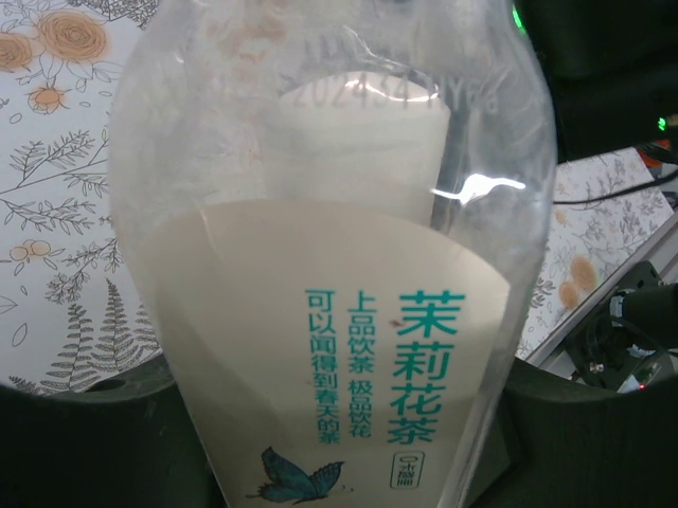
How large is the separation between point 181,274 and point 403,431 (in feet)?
0.155

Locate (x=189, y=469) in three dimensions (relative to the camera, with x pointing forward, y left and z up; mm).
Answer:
(77, 27, -40)

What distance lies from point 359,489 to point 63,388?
209mm

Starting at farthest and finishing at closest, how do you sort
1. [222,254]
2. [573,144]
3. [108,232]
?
[108,232] > [573,144] > [222,254]

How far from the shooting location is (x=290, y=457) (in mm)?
78

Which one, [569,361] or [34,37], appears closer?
[34,37]

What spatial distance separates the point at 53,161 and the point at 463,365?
0.919 ft

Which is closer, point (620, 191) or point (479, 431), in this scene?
point (479, 431)

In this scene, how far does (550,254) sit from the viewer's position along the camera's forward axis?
43.1cm

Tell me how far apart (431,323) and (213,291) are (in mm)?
33

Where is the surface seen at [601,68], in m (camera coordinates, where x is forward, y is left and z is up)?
(0.163, -0.105, 0.074)

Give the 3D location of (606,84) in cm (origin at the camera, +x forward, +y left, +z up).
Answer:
(17.5, -11.6, 7.3)

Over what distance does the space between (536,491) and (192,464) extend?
60 millimetres

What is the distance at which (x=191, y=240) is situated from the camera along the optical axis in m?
0.061

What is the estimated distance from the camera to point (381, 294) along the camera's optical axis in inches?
2.39

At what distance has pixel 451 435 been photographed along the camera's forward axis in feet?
0.249

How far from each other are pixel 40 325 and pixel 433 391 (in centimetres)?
23.8

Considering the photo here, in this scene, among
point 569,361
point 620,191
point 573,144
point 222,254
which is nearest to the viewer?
point 222,254

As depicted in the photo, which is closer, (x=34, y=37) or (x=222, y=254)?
(x=222, y=254)

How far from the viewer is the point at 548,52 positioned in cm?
16.5

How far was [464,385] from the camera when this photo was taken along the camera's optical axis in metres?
0.070

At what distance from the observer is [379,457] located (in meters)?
0.078

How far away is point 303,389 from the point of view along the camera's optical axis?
7.0 centimetres
